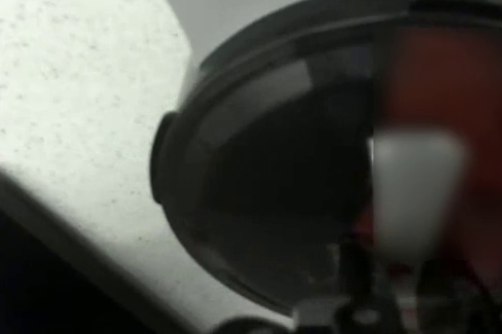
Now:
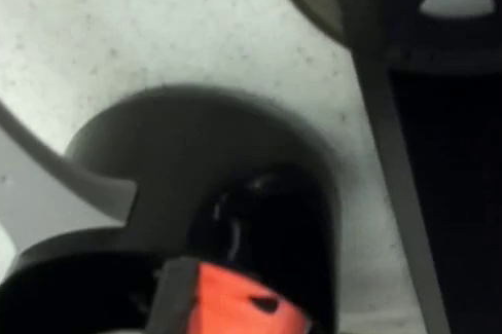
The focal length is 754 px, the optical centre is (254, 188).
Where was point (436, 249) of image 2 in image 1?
out of view
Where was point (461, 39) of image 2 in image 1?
out of view
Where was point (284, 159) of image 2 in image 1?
out of view
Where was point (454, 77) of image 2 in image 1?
out of view
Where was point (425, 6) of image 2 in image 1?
out of view
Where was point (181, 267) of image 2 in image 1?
on the gripper
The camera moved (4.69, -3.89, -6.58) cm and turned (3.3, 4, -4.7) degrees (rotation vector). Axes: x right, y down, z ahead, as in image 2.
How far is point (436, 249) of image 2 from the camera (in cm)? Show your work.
Match in image 1: out of view, so can't triangulate
Estimated depth ≈ 30.5 cm
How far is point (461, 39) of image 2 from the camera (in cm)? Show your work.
Match in image 1: out of view, so can't triangulate
Estimated depth ≈ 22.7 cm
